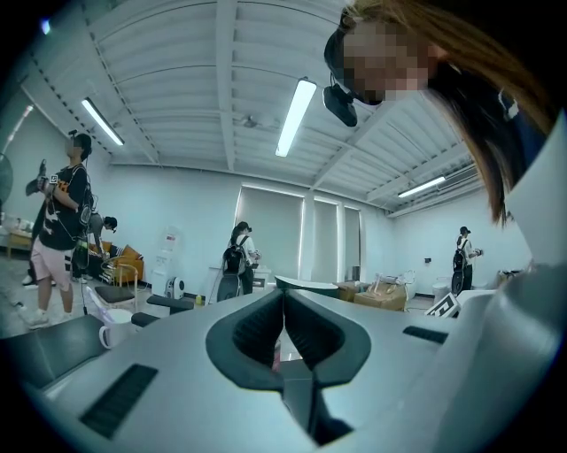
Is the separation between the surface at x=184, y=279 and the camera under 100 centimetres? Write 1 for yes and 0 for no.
0
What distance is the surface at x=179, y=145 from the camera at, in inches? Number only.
89.1
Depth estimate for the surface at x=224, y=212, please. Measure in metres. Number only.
2.978
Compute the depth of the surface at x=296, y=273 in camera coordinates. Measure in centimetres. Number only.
323.6
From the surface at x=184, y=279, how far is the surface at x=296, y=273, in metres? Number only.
2.628
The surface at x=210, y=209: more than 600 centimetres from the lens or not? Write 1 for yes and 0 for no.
0
